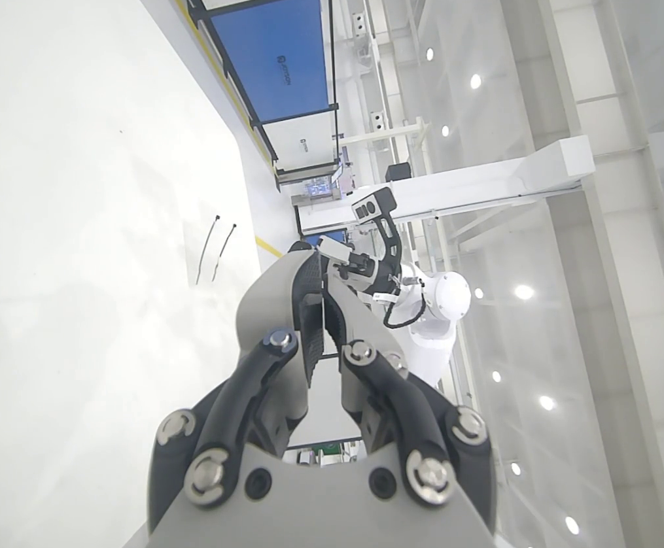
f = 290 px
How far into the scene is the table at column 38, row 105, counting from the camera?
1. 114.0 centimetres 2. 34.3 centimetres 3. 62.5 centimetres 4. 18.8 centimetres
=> 4. 18.8 centimetres
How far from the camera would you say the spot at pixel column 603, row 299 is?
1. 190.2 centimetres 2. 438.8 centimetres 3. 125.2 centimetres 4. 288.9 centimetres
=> 4. 288.9 centimetres
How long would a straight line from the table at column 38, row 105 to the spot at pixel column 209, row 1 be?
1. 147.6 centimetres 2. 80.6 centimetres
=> 1. 147.6 centimetres
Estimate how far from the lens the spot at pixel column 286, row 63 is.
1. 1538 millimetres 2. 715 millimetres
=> 1. 1538 millimetres
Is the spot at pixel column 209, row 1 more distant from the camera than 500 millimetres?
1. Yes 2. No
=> 1. Yes
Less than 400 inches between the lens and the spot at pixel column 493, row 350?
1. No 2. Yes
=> 2. Yes
